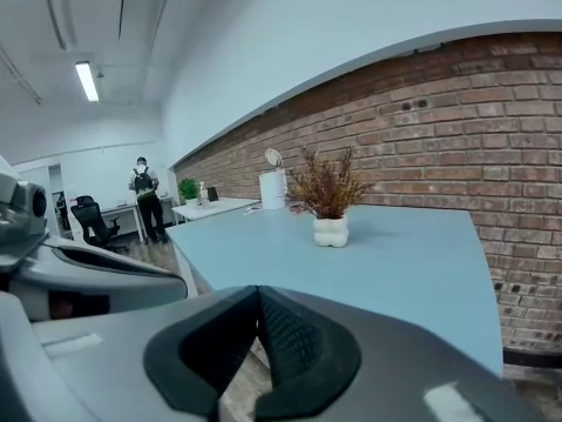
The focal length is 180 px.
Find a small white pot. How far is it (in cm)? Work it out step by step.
Pixel: (330, 233)
Endpoints: (313, 234), (347, 230)
Span in pixels = sqrt((347 - 313)^2 + (234 - 230)^2) = 34 px
Real span ≈ 8.9 cm
Distance from the camera = focal length * real span / span in pixels = 180 * 8.9 / 34 = 47.1 cm
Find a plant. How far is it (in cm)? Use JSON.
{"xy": [327, 186], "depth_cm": 40.2}
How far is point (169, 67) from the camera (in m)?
2.456
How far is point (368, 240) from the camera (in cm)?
43.2
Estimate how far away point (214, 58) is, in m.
1.407
